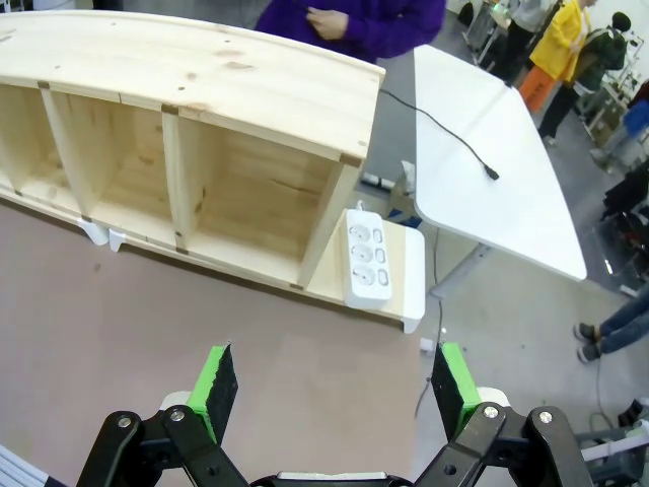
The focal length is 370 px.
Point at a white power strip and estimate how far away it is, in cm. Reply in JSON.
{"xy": [368, 279], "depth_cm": 57.2}
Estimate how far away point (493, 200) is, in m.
0.964
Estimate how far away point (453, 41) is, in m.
4.514
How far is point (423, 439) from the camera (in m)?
1.389
